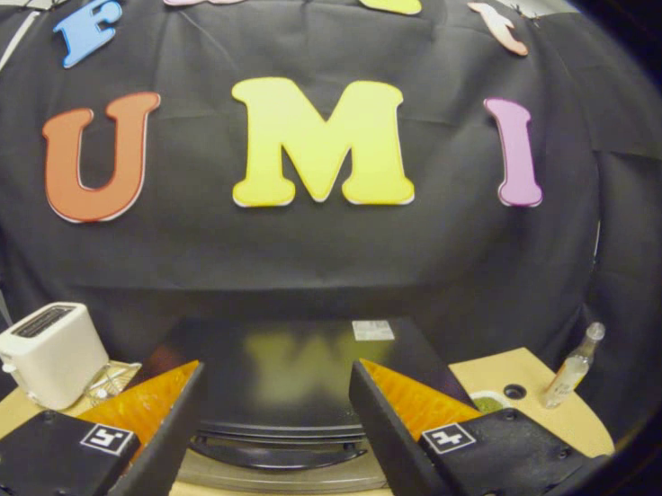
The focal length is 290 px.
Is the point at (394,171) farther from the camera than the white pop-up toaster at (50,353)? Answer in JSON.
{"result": true}
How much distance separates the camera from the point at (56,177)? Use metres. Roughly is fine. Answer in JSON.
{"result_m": 0.41}
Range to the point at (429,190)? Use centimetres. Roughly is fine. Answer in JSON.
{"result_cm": 57}
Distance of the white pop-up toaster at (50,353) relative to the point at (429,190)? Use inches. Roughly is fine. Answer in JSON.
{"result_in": 31}
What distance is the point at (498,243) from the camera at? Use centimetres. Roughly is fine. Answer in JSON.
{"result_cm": 60}
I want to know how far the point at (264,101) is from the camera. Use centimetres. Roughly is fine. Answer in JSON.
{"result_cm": 50}
